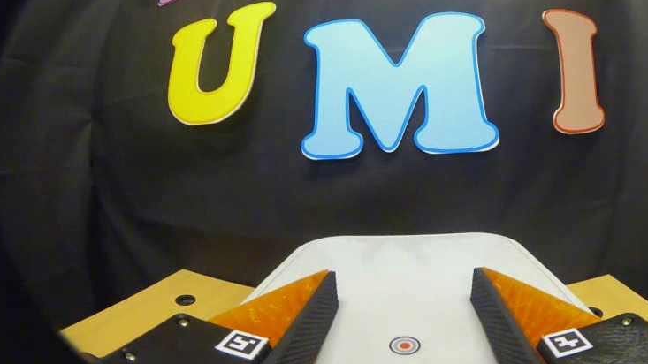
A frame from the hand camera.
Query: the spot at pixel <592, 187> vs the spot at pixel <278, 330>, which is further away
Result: I think the spot at pixel <592, 187>.
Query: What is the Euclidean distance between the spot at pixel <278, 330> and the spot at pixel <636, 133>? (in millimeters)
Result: About 719 mm, straight-line.
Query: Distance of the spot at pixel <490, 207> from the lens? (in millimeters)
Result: 442 mm, roughly.
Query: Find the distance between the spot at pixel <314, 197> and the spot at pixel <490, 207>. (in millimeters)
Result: 328 mm
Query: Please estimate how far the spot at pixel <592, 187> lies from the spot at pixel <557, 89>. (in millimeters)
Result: Approximately 251 mm.
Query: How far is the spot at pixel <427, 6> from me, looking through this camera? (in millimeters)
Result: Roughly 396 mm.
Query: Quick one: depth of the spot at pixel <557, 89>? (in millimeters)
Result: That's 352 mm.
